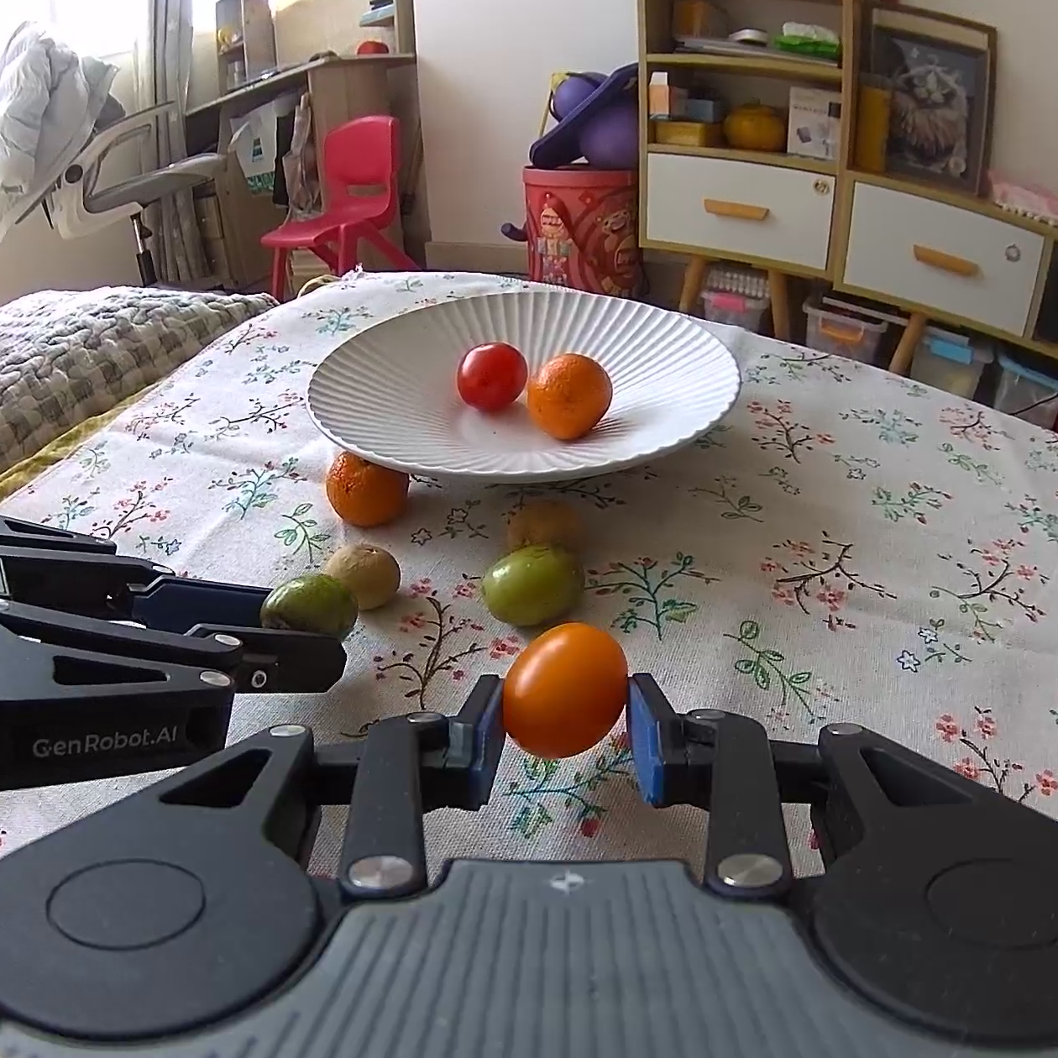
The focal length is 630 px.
Camera depth of the red tomato seen at (492, 376) relative to the green fruit seen at (534, 584): farther.
The green fruit seen at (534, 584) reaches the small orange seen at (571, 388) after moving, by the camera's directions, 1.3 cm to the right, 8.4 cm up and 7.3 cm forward.
The green fruit seen at (534, 584) is the target; the vertical direction the red tomato seen at (492, 376) needs to travel in the image is down.
